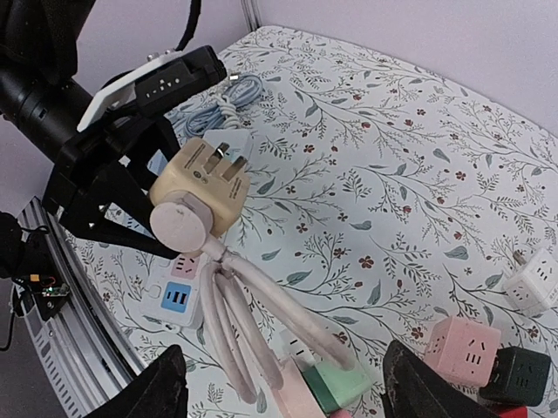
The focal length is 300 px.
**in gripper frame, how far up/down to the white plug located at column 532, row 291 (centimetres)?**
9.5 centimeters down

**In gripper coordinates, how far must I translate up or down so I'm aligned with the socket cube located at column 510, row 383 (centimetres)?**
14.6 centimeters down

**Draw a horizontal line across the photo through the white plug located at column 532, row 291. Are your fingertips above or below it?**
below

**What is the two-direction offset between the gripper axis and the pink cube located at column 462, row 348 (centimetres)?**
17.0 centimeters right, 12.5 centimeters down

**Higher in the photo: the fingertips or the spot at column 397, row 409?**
the fingertips

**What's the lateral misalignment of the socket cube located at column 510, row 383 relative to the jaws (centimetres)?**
22.0 centimeters right

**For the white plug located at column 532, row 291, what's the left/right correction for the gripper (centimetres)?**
27.6 centimeters right

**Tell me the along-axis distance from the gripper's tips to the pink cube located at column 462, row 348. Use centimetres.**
8.1 centimeters

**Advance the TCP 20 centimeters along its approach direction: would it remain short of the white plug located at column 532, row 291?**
no

